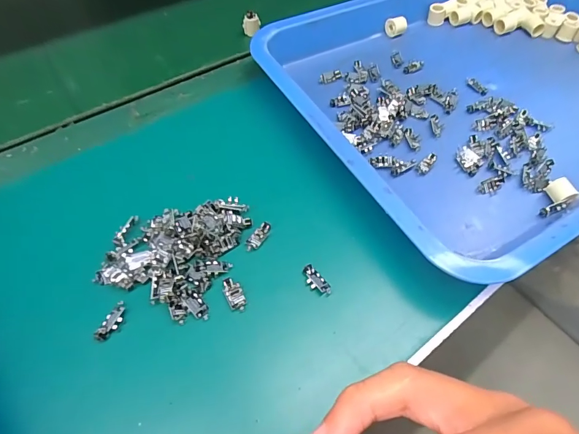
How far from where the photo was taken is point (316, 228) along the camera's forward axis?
325mm

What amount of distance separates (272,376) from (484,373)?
984mm

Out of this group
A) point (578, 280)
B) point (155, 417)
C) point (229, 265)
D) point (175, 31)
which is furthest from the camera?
point (578, 280)

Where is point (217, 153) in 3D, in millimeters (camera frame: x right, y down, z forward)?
(-65, -58, 373)

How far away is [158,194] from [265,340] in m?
0.149

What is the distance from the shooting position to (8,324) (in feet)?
0.855

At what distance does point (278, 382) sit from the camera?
28.1 cm

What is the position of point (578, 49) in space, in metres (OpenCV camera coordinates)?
(0.356, -0.207, 0.463)

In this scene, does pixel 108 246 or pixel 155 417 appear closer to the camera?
pixel 155 417

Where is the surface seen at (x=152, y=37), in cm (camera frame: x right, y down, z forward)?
(-15.5, -20.6, 47.2)

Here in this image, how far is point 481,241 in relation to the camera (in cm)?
31.1

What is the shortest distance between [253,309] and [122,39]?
0.360m

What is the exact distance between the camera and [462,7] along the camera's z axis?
0.484 m

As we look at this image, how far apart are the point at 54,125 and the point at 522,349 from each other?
1156mm

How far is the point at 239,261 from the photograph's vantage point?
0.302 metres

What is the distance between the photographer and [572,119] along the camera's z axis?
1.283 ft

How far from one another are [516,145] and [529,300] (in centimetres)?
85.8

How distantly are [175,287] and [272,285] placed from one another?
6.9 cm

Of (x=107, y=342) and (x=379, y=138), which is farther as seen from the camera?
(x=379, y=138)

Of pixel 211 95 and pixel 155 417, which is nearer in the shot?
pixel 155 417

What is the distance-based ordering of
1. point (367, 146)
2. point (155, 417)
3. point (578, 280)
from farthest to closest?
1. point (578, 280)
2. point (367, 146)
3. point (155, 417)

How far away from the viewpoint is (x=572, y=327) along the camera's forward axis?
972 mm

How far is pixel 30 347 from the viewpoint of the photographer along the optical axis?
0.843 ft
